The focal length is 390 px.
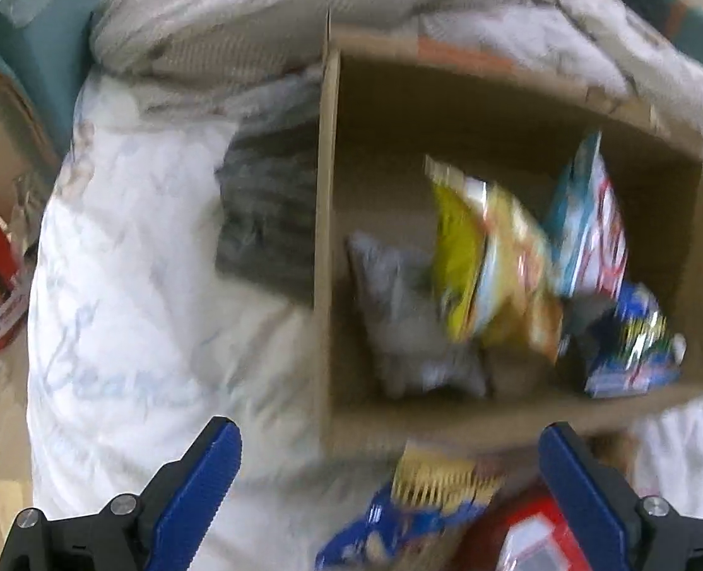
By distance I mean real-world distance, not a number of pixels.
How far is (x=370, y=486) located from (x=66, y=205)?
1.225 ft

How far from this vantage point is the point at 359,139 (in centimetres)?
24.6

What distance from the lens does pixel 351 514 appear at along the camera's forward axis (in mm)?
204

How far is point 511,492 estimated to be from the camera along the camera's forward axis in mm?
213

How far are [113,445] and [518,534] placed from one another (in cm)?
25.0

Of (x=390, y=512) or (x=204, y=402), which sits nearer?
(x=390, y=512)

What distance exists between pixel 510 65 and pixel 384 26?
0.145m

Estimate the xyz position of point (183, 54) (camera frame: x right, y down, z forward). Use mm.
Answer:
(-179, -242, 326)

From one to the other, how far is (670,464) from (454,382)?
9.02 inches

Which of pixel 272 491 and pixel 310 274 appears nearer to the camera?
pixel 272 491

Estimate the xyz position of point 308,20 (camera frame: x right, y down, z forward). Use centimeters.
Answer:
(-4.8, -25.9, 31.5)

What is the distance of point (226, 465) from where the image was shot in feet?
0.317

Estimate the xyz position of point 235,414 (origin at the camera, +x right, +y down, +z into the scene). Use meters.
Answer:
(-0.075, 0.080, 0.229)

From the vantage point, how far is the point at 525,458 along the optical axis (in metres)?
0.225

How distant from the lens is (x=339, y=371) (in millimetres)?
234

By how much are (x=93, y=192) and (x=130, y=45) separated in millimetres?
176

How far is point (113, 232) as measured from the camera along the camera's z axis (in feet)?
0.945

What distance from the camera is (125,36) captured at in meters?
0.318

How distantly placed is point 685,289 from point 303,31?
411mm

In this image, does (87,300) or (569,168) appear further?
(87,300)

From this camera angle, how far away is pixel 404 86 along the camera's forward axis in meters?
0.186

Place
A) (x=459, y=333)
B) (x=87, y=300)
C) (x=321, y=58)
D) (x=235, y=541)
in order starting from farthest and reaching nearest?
(x=321, y=58) → (x=87, y=300) → (x=235, y=541) → (x=459, y=333)

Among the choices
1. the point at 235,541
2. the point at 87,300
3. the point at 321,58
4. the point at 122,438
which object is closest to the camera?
the point at 235,541
